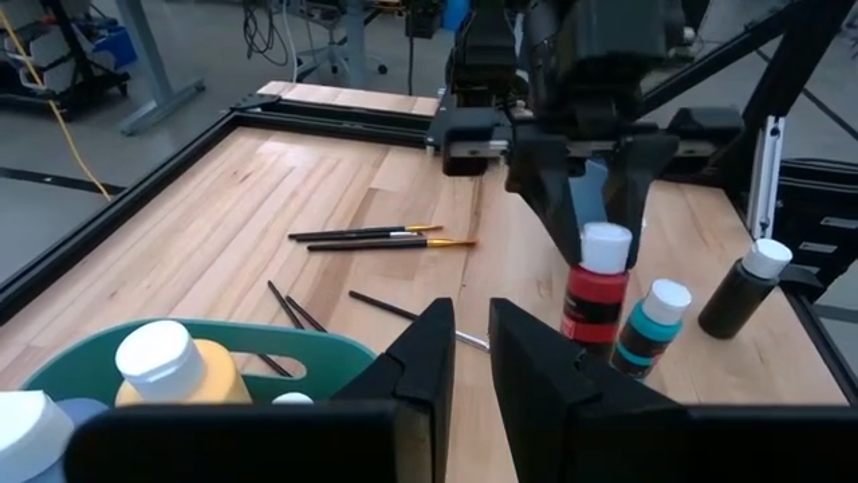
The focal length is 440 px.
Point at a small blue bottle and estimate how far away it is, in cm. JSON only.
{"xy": [653, 324], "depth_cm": 31.4}
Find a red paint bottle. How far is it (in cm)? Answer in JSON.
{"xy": [599, 275], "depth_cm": 25.2}
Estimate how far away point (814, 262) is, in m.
0.628
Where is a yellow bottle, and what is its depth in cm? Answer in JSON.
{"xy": [177, 368], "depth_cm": 17.7}
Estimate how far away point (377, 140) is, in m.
0.652
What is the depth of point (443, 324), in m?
0.089
